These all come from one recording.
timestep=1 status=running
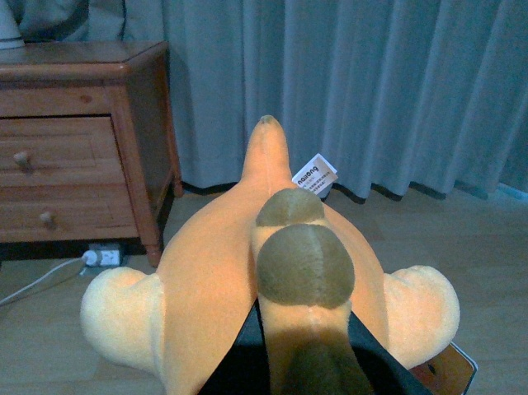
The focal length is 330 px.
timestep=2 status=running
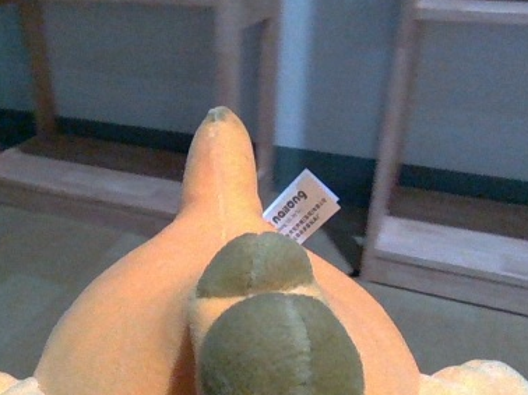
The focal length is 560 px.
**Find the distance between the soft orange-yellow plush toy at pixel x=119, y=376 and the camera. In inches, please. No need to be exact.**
5 inches.

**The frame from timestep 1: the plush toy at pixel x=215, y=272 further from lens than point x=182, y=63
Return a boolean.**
False

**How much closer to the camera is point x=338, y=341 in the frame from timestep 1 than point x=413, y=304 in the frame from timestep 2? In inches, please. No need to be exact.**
36 inches.

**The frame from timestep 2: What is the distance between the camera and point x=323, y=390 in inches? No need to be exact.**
3 inches.

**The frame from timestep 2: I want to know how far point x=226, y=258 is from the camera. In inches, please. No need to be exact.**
3 inches.

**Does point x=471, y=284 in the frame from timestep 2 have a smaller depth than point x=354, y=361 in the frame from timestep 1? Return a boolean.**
False

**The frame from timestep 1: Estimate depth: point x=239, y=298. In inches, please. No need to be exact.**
4 inches.

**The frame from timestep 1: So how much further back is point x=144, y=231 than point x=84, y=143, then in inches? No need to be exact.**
5 inches.

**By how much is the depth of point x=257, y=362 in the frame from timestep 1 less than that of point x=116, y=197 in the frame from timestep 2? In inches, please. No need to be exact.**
44 inches.

